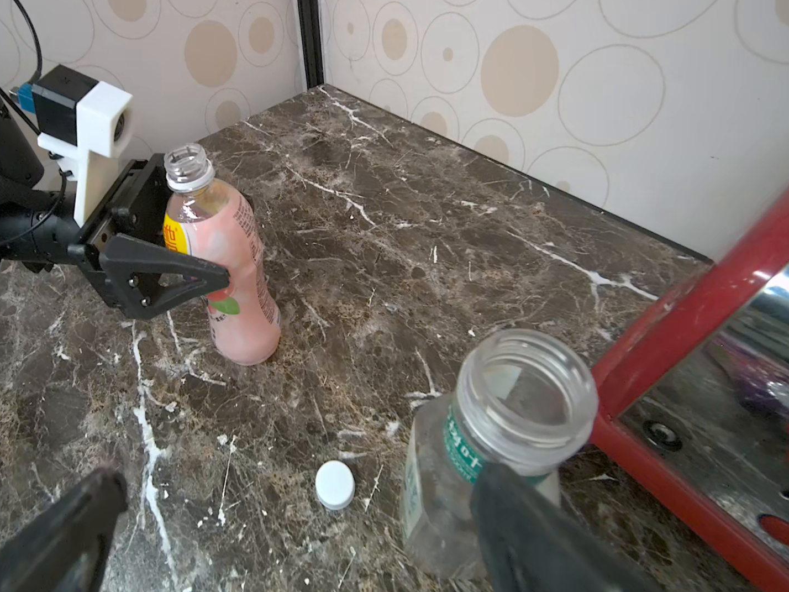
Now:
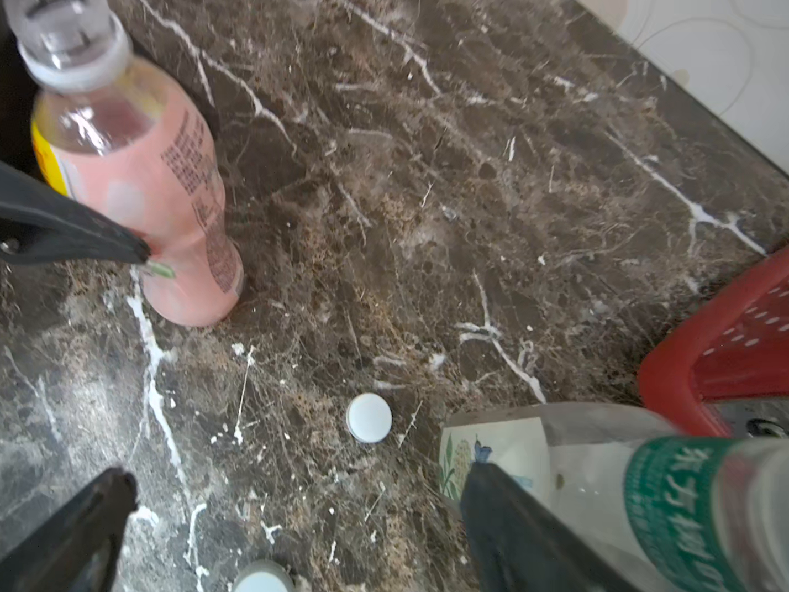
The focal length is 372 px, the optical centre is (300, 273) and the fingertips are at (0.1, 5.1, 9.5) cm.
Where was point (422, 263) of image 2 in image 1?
[372, 348]
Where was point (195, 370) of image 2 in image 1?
[186, 462]
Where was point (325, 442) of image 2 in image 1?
[298, 513]
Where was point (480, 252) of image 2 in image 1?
[419, 333]
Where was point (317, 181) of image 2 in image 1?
[285, 298]
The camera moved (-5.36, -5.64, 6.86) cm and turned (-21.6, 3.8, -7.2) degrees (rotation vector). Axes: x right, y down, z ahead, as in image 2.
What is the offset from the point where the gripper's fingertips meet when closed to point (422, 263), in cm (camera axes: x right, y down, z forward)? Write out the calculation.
In image 1: (372, 348)
Lens distortion: small
Corrected for the turn = (372, 348) rotated by (21.6, -3.8, 7.2) degrees = (345, 213)
Parallax in x = 345 − 422 = -77 px
Pixels from centre = 345 − 300 = 45 px
Depth = (focal length × move right − pixels from centre × move ahead) / parallax = (372 × (-5.36) − 45 × 6.86) / (-77) = (-1993.92 − 308.7) / (-77) = -2302.62 / (-77) = 29.9 cm
Right of the camera = (x − centre x) × depth / focal length = (422 − 300) × 29.9 / 372 = 9.8 cm
Down from the camera = (y − centre y) × depth / focal length = (263 − 273) × 29.9 / 372 = -0.8 cm
From the fingertips = (right, down, depth) − fingertips = (9.8, -0.8, 29.9) − (0.1, 5.1, 9.5) = (9.7, -5.9, 20.4) cm
If I closed now, would that point be between the fingertips? no
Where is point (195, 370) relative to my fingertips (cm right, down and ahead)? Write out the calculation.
In image 1: (186, 462)
Lens distortion: small, but non-square pixels can throw off triangulation
Depth ≈ 27.5 cm
Right of the camera ≈ -7.8 cm
Down from the camera ≈ 6.7 cm
From the fingertips = (right, down, depth) − fingertips = (-7.8, 6.7, 27.5) − (0.1, 5.1, 9.5) = (-7.9, 1.6, 18.0) cm
If I closed now, would that point be between the fingertips? no
